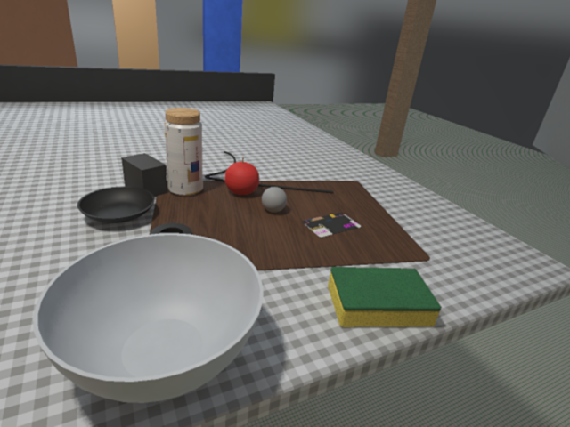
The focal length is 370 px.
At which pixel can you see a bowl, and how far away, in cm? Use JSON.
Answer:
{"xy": [116, 204], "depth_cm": 59.1}

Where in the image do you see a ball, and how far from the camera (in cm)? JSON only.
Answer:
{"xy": [273, 199], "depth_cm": 60.0}

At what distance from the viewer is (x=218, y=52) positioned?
2.271 meters

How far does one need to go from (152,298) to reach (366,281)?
0.798ft

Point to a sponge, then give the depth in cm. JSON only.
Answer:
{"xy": [382, 297], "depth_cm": 41.1}

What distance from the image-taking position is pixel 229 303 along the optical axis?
38.3 centimetres

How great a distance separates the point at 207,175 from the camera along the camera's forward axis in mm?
727

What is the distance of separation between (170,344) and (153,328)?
0.096 ft

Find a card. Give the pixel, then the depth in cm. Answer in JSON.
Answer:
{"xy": [330, 224], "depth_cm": 60.6}

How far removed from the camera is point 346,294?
40.9 cm

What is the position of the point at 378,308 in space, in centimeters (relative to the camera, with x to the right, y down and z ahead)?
(10.2, 10.3, 39.6)

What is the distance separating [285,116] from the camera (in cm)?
123.9

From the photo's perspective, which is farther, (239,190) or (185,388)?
(239,190)

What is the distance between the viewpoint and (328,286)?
46.2 centimetres

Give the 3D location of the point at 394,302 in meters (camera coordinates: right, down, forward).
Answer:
(0.122, 0.098, 0.407)

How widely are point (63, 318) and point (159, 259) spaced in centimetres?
10.8

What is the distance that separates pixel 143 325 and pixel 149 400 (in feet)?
0.391

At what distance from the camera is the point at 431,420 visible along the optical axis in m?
1.226

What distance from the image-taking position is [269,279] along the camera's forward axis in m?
0.469

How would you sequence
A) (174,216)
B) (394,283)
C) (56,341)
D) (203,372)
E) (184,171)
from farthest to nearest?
(184,171) > (174,216) > (394,283) > (56,341) > (203,372)

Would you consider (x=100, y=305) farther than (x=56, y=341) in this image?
Yes
